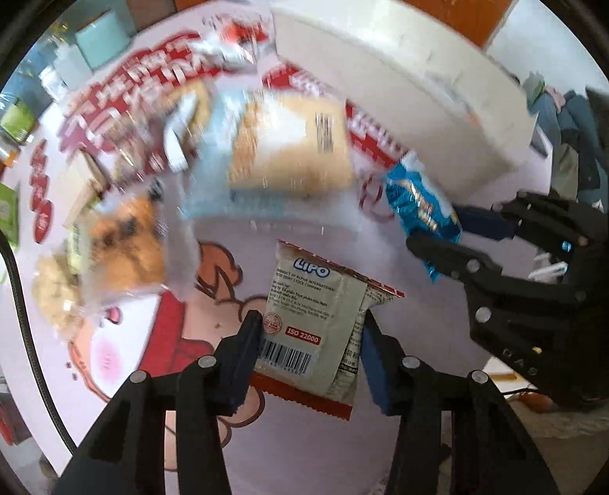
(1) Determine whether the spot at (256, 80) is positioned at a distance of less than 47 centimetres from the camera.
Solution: yes
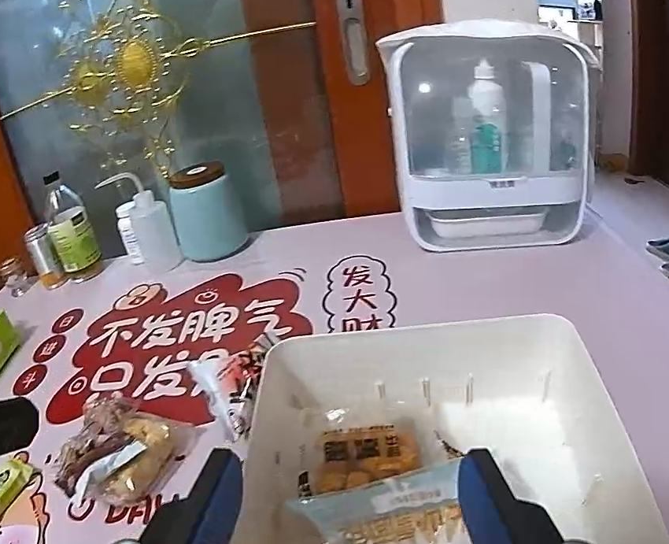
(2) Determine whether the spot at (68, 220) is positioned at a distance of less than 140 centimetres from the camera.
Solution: yes
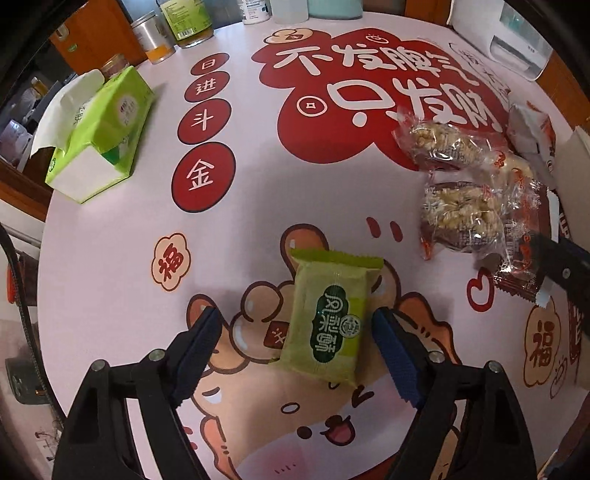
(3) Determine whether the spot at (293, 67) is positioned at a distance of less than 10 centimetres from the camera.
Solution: no
